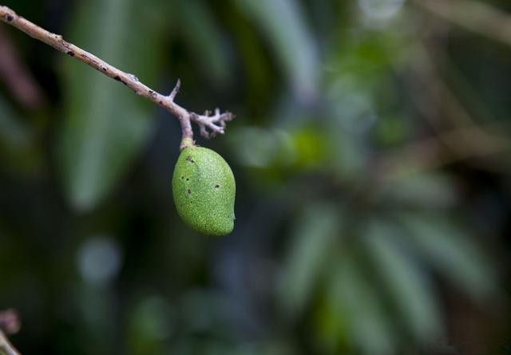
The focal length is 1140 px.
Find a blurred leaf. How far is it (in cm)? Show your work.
Position in the image: (404, 282)
Edges: (372, 222), (434, 337)
Size in pixels = √((434 − 372)² + (337 − 222)²) = 131 px
True size ≈ 13.6 cm
Depth = focal length × true size / size in pixels = 1140 × 13.6 / 131 = 118.4 cm
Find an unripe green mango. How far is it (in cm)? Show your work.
Position in the image: (204, 191)
Edges: (192, 146), (215, 234)
Size in pixels = √((215 − 192)² + (234 − 146)²) = 91 px
True size ≈ 4.5 cm
Depth = focal length × true size / size in pixels = 1140 × 4.5 / 91 = 56.4 cm
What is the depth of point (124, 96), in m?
0.893
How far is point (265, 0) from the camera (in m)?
0.877
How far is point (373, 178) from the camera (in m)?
1.303
